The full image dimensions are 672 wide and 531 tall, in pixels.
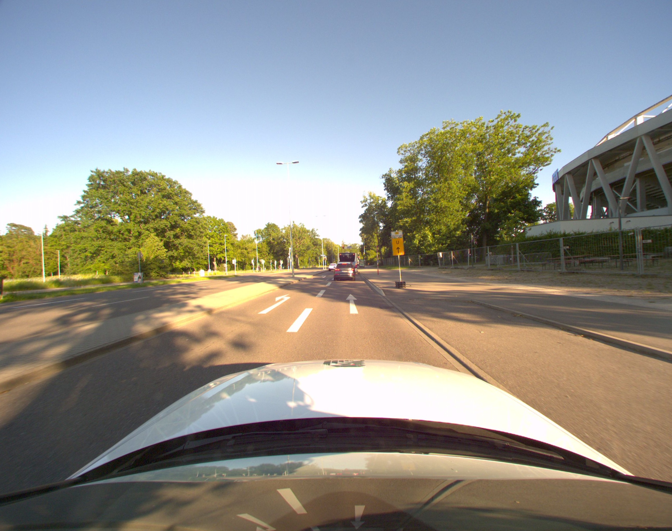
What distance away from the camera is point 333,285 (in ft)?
57.8

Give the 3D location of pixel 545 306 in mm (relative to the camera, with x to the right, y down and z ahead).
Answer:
(5252, 1071, 6433)

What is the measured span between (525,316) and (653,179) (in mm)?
79396

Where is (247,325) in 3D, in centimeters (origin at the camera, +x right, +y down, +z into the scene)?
(-238, 154, 641)

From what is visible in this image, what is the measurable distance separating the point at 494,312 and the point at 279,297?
27.7ft

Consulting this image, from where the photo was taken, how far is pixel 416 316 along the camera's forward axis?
23.0 ft

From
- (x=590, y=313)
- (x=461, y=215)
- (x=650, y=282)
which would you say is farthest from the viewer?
(x=461, y=215)

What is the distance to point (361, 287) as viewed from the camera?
51.8 feet

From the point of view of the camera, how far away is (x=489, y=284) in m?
11.6

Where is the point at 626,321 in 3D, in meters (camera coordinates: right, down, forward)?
(5.27, 1.05, 4.64)

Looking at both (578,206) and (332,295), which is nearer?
(332,295)

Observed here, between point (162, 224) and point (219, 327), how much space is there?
155ft

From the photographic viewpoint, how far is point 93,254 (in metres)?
40.3

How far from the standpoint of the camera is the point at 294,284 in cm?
1832

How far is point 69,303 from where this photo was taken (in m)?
11.3

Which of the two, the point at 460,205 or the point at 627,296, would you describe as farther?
the point at 460,205

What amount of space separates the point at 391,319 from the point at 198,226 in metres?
52.4

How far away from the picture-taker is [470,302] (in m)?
8.22

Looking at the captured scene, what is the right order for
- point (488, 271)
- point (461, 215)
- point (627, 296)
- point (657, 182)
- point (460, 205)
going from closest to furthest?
point (627, 296) → point (488, 271) → point (460, 205) → point (461, 215) → point (657, 182)

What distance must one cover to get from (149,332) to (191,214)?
162 ft

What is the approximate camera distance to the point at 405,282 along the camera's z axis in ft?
51.5

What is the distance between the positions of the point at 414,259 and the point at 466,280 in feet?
95.5
